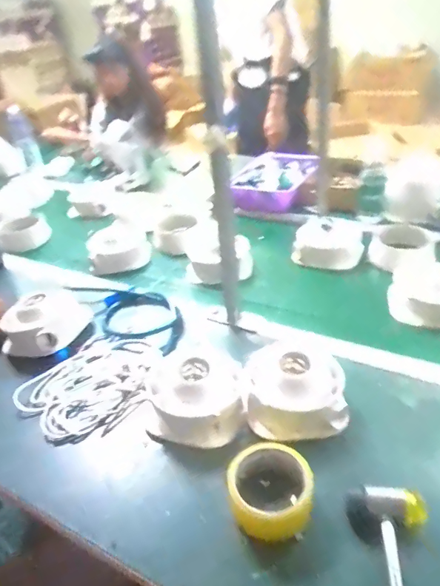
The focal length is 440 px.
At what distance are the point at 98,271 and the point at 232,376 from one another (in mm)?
579

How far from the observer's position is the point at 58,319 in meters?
0.806

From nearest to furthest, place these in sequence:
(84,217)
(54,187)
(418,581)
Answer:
(418,581)
(84,217)
(54,187)

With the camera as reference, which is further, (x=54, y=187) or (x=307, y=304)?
(x=54, y=187)

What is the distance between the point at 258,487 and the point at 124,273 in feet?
2.207

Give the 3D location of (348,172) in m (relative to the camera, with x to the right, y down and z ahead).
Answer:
(0.324, -0.303, 1.097)

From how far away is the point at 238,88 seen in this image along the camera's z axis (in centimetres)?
230.5

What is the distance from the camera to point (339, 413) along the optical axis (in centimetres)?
58.2

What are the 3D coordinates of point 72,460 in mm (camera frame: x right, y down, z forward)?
(-196, 224, 580)

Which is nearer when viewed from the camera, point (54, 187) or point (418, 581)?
point (418, 581)

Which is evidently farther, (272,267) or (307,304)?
(272,267)

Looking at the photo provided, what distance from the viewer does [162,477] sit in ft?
1.801

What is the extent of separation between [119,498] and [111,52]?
268.1 centimetres

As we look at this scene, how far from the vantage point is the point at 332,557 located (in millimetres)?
450

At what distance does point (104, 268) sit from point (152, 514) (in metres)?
0.674

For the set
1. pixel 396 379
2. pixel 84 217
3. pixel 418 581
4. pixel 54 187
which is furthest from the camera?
pixel 54 187

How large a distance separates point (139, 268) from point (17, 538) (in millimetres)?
597

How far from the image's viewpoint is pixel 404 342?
2.427 feet

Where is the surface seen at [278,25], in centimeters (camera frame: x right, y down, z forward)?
(23.1, -105.0, 170.7)

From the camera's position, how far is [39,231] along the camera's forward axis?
1.230m

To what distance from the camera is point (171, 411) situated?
0.572m

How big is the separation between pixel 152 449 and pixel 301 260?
1.757ft

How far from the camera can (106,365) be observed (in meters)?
0.732
